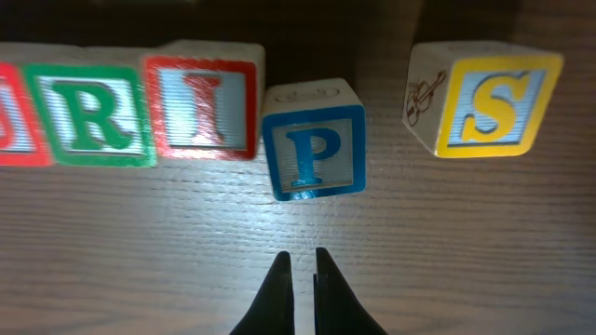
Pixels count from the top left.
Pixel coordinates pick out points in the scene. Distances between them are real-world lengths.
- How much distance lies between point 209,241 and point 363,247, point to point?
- 7.5 cm
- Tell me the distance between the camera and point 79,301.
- 16.1 cm
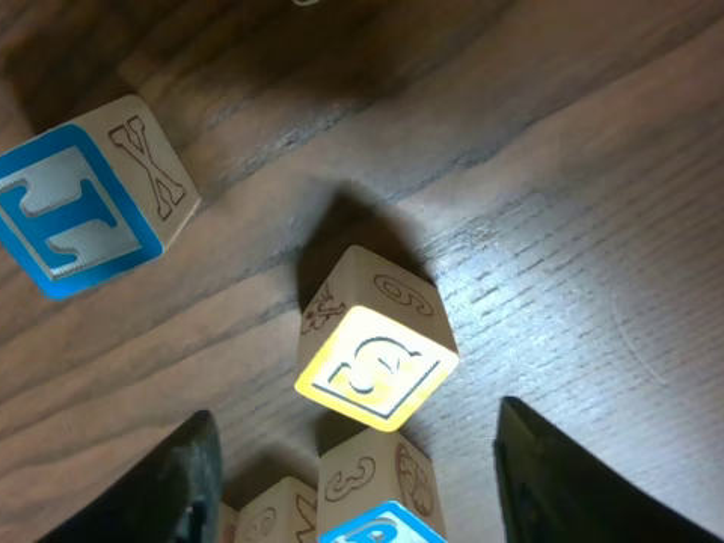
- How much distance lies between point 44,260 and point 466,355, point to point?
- 11.6 cm
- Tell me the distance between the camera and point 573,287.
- 14.2 cm
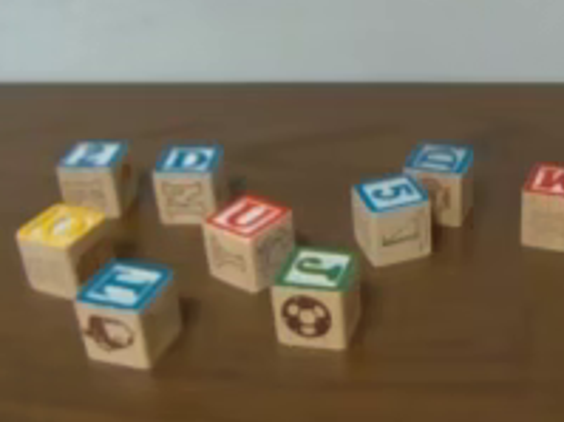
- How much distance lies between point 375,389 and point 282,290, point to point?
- 5.6 cm
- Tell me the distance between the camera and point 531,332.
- 37.9 cm
